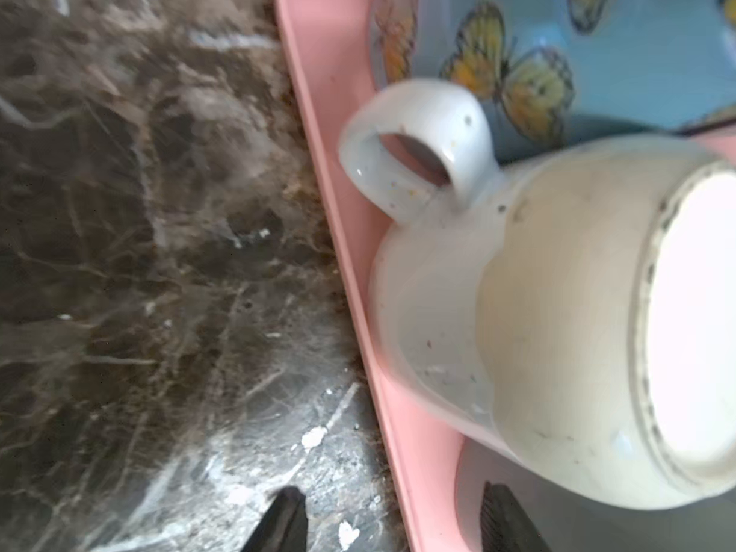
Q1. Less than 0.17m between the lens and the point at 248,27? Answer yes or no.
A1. yes

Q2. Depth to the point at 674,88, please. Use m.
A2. 0.082m

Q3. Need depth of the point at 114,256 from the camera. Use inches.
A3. 4.8in

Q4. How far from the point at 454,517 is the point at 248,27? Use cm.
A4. 19.5cm

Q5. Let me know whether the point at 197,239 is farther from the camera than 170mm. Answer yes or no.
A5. no

